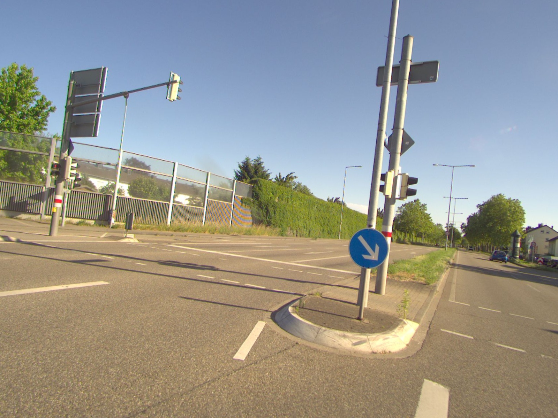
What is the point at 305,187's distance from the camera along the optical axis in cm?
4835

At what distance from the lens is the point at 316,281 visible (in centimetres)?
926

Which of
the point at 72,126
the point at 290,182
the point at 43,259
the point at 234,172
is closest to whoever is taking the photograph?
the point at 43,259

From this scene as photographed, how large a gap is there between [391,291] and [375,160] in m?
3.90

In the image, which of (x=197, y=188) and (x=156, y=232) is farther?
(x=197, y=188)

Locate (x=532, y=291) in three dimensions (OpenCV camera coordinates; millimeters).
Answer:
(10792, 3375, 14151)

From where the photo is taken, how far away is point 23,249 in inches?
405

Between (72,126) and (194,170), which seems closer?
(72,126)

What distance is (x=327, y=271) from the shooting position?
38.7 feet

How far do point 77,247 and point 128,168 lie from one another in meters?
14.1

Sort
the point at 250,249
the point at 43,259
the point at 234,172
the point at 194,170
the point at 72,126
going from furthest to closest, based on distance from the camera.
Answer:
the point at 234,172
the point at 194,170
the point at 250,249
the point at 72,126
the point at 43,259

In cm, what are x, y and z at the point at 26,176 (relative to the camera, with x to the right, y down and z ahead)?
(-1850, -231, 2610)

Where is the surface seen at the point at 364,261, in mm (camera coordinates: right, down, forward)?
(1295, 766, 5097)

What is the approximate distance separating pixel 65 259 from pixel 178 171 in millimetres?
19172

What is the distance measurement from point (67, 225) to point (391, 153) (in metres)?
22.2

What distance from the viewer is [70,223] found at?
23499 millimetres

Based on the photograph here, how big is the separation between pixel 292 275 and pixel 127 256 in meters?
5.24

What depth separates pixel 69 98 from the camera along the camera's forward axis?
14.6m

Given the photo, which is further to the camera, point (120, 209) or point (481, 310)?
point (120, 209)

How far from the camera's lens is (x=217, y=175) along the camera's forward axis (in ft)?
104

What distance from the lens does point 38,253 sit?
969 centimetres

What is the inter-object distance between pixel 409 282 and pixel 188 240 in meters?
15.0

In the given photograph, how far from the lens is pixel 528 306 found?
989 centimetres
